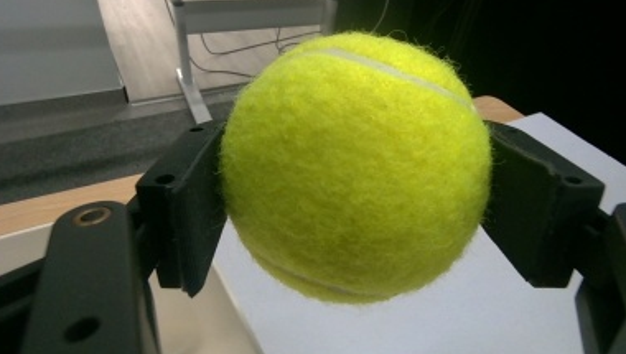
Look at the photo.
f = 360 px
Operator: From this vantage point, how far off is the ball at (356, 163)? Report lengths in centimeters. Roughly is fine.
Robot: Looking through the camera, the ball at (356, 163) is about 8 centimeters away.
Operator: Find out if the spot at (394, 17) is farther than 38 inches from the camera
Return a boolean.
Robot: True
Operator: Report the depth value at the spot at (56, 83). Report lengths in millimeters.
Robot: The camera sees the spot at (56, 83) at a depth of 1491 millimeters.
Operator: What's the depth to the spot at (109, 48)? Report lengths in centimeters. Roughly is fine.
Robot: The distance from the camera to the spot at (109, 48) is 150 centimeters.
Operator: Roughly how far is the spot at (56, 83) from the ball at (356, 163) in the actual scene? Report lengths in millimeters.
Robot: The distance of the spot at (56, 83) from the ball at (356, 163) is about 1808 millimeters.
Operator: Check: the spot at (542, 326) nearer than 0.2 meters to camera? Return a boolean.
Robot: False
